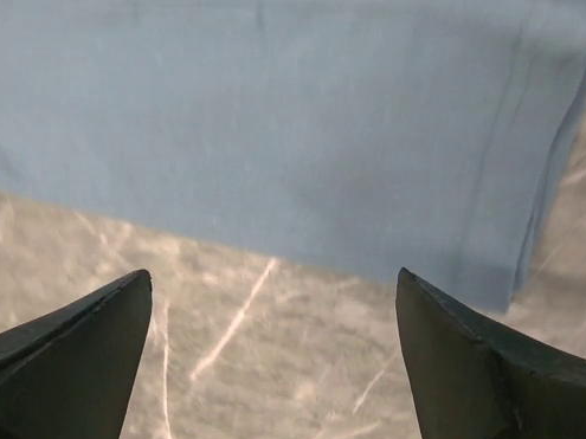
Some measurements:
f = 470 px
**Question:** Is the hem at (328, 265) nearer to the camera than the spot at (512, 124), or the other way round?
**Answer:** From the camera's viewpoint, the closer of the spot at (512, 124) and the hem at (328, 265) is the spot at (512, 124).

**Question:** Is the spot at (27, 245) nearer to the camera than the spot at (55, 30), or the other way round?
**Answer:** From the camera's viewpoint, the closer of the spot at (55, 30) and the spot at (27, 245) is the spot at (55, 30).

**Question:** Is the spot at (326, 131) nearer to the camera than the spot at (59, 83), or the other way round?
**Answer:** From the camera's viewpoint, the closer of the spot at (59, 83) and the spot at (326, 131) is the spot at (326, 131).

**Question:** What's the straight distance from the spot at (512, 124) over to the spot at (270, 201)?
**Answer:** Going straight from the spot at (512, 124) to the spot at (270, 201) covers 11.1 cm.

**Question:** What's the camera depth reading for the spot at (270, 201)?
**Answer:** The distance between the lens and the spot at (270, 201) is 22.7 cm.

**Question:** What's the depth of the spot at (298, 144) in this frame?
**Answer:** The photo places the spot at (298, 144) at a depth of 21.7 cm.

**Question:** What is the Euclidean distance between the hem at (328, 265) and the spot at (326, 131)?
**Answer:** The 3D distance between the hem at (328, 265) and the spot at (326, 131) comes to 6.4 cm.

